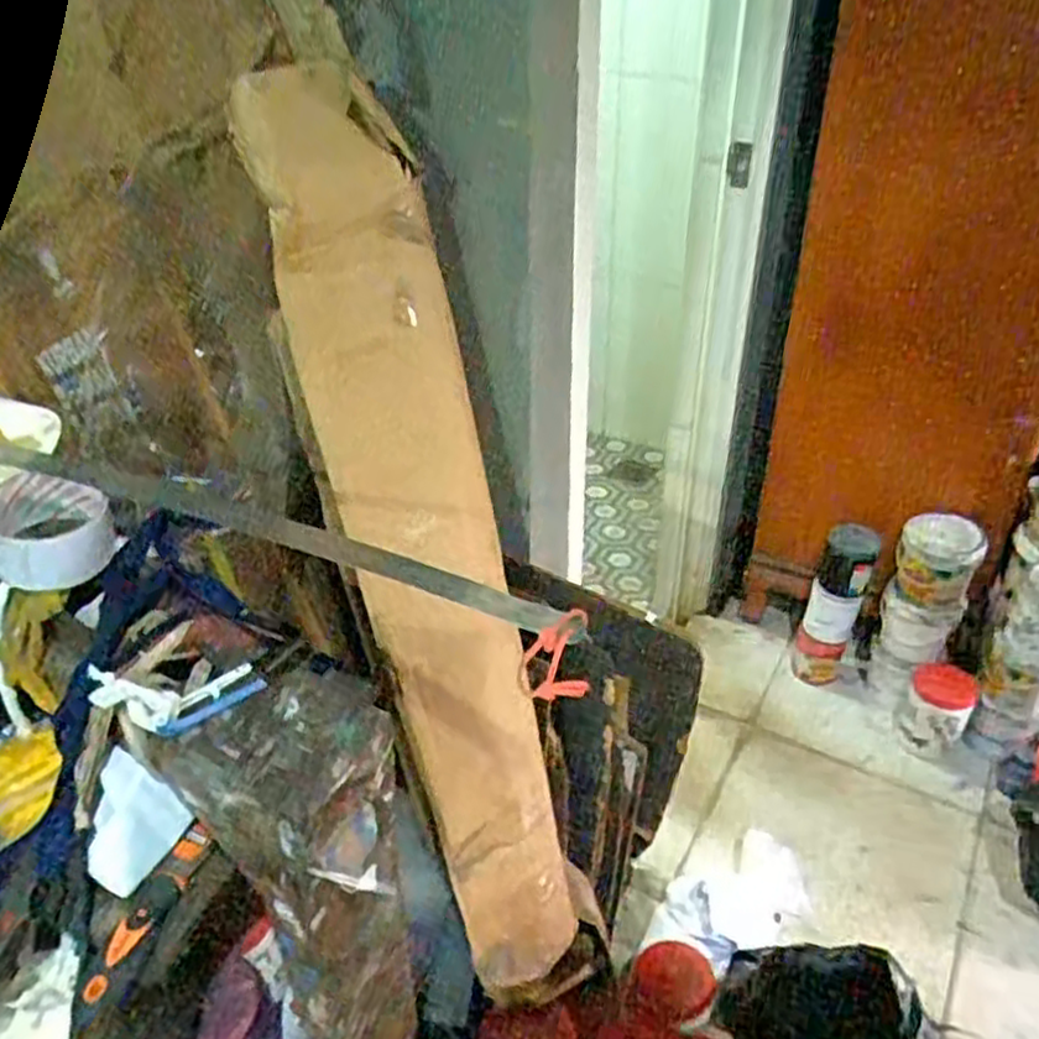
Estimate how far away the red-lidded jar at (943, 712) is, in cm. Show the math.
Endpoints: (952, 664), (924, 750)
Physical size ≈ 16.0 cm
Size in pixels = √((952 − 924)² + (750 − 664)²) = 90 px
Focal length ≈ 880 px
Distance from the camera = focal length × physical size ÷ size in pixels = 880 × 16.0 ÷ 90 = 156.4 cm
